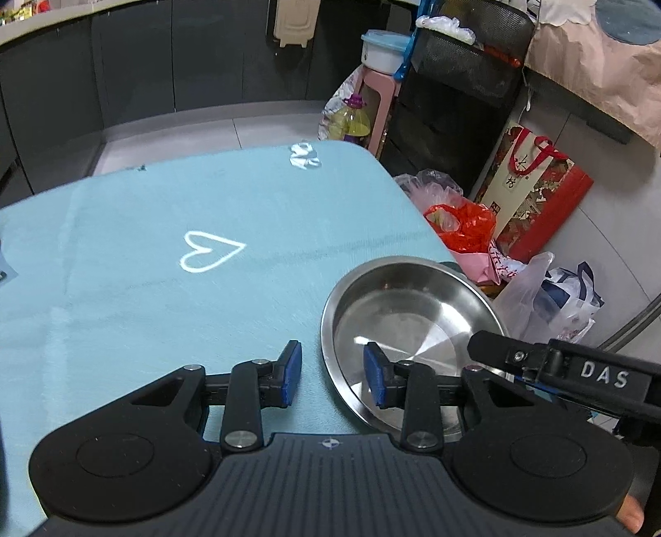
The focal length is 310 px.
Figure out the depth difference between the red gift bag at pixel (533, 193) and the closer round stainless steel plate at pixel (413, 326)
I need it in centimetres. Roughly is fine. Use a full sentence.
Relative to the round stainless steel plate at pixel (413, 326), the red gift bag at pixel (533, 193) is further back by 50 centimeters.
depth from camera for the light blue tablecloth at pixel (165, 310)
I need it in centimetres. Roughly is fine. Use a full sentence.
The picture puts the light blue tablecloth at pixel (165, 310) at a depth of 18 centimeters.
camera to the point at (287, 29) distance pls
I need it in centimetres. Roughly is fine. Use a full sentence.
As far as I can tell, the point at (287, 29) is 98 centimeters from the camera.
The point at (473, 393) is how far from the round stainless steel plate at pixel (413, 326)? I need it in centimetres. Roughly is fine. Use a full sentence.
The segment joining the round stainless steel plate at pixel (413, 326) and the point at (473, 393) has a length of 11 centimeters.
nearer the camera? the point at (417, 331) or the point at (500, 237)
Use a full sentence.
Comparing the point at (417, 331) with the point at (500, 237), the nearer to the camera is the point at (417, 331).
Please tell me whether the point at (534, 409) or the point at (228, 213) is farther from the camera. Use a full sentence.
Comparing the point at (534, 409) with the point at (228, 213), the object at greater depth is the point at (228, 213).
